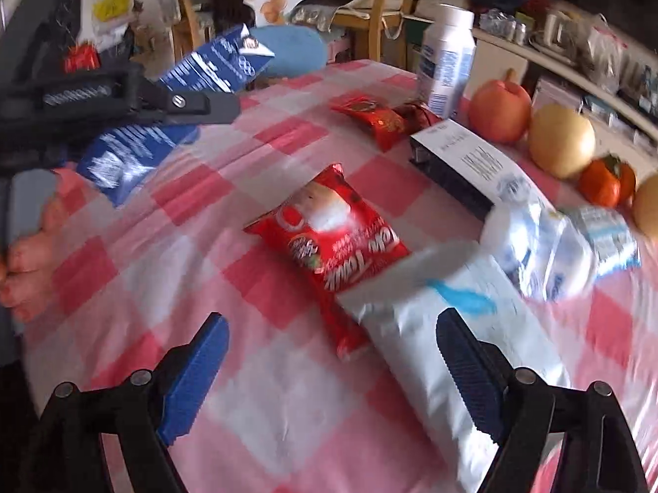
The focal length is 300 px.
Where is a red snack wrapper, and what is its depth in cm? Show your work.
Position in the image: (331, 238)
Opposite edges: (308, 282), (387, 223)
Size in pixels = √((387 - 308)² + (282 - 223)²) = 99 px
True size ≈ 5.9 cm
Depth = focal length · true size / size in pixels = 300 · 5.9 / 99 = 17.9 cm
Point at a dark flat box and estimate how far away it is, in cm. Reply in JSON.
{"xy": [460, 169], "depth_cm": 21.6}
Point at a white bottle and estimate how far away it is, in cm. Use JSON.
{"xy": [447, 60], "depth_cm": 26.6}
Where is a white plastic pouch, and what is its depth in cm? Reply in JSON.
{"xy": [410, 323], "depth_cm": 13.3}
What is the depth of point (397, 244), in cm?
18.0
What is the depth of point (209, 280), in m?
0.178
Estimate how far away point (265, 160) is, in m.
0.260
